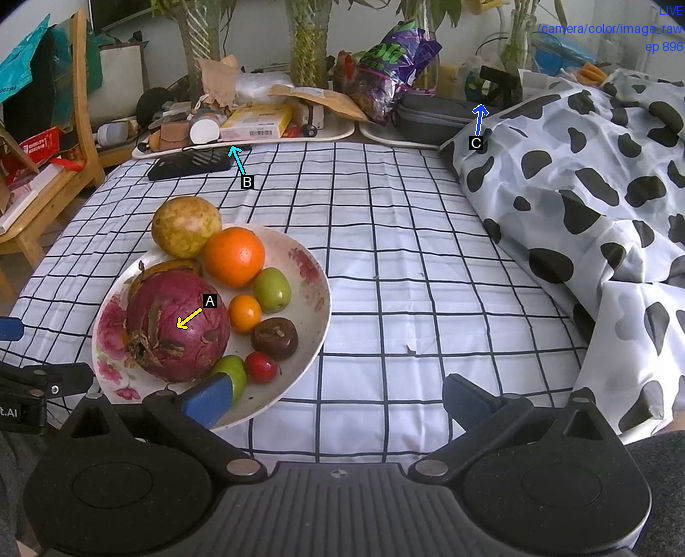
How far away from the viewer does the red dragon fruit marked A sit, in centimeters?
16.9
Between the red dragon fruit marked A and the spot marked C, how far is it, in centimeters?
57.1
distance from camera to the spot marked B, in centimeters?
45.6
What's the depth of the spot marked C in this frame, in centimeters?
45.2
